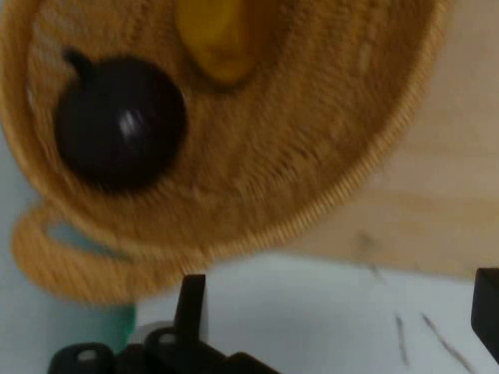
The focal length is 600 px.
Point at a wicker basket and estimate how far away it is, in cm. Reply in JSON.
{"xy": [280, 148], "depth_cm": 37.5}
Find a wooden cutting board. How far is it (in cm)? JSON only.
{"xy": [462, 201], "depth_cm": 34.1}
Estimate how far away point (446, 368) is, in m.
0.333
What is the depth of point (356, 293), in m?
0.352
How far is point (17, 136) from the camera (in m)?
0.372
